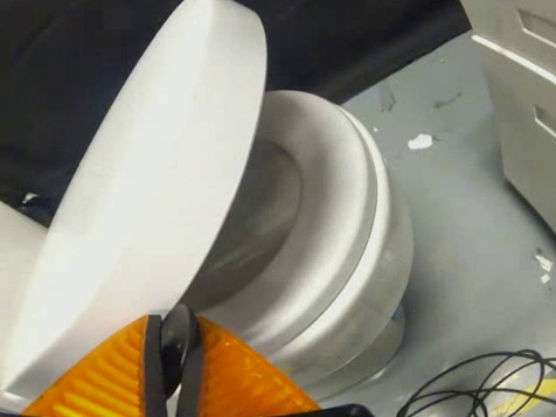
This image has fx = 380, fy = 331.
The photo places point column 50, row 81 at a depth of 86.0 cm.
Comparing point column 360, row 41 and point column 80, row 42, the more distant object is point column 360, row 41.
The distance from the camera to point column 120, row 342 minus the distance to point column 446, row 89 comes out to -75.4 cm.
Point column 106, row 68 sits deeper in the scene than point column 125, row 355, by 76.7 cm.
